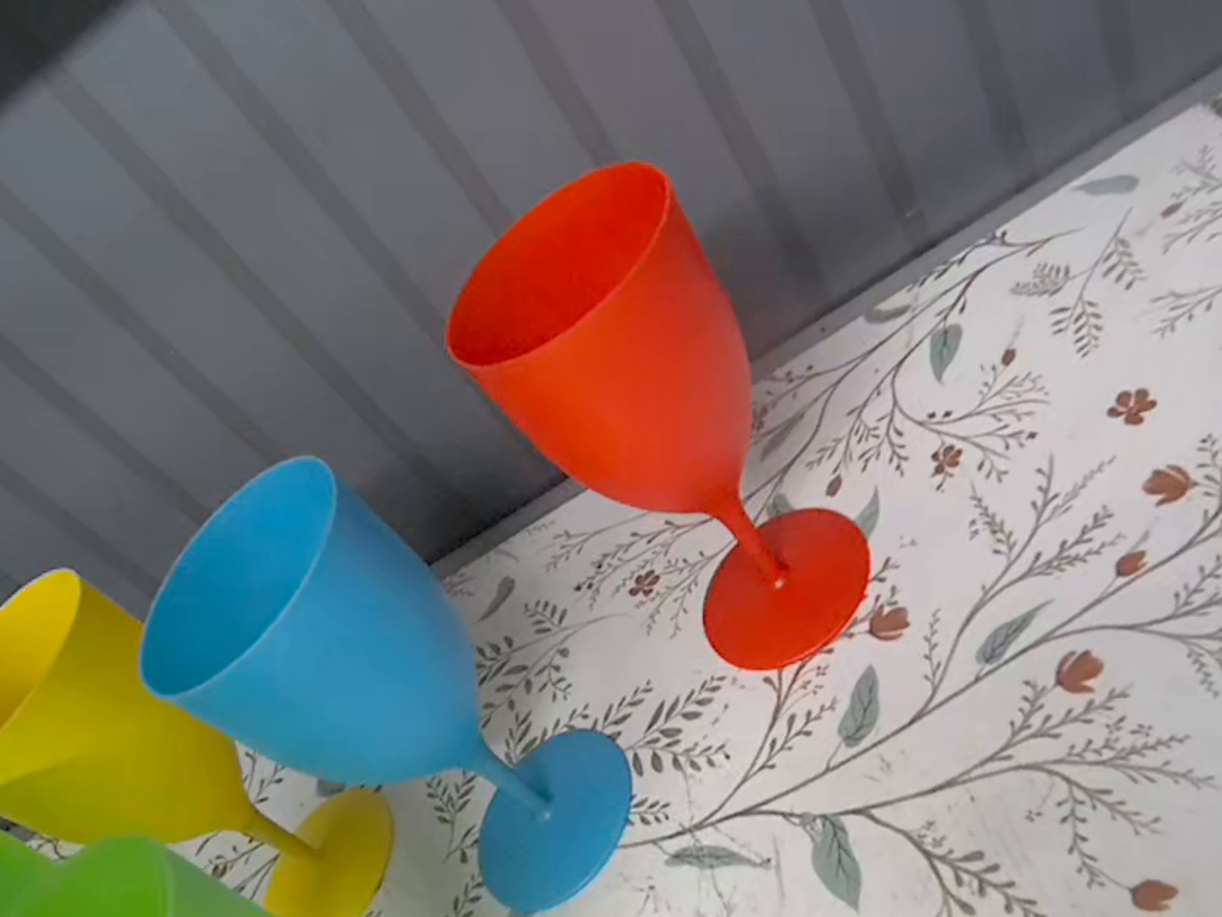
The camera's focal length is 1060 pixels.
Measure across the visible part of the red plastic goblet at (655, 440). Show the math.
True span ≈ 18.4 cm
Endpoints: (530, 211), (779, 666)
Span in the image = sqrt((779 - 530)^2 + (666 - 211)^2) = 519 px
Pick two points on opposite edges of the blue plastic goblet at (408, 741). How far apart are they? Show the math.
True span ≈ 18.4 cm
Endpoints: (195, 535), (569, 897)
Span in the image = sqrt((569 - 195)^2 + (897 - 535)^2) = 520 px
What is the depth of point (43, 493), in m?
0.555
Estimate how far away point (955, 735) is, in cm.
35.8
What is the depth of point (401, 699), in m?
0.331
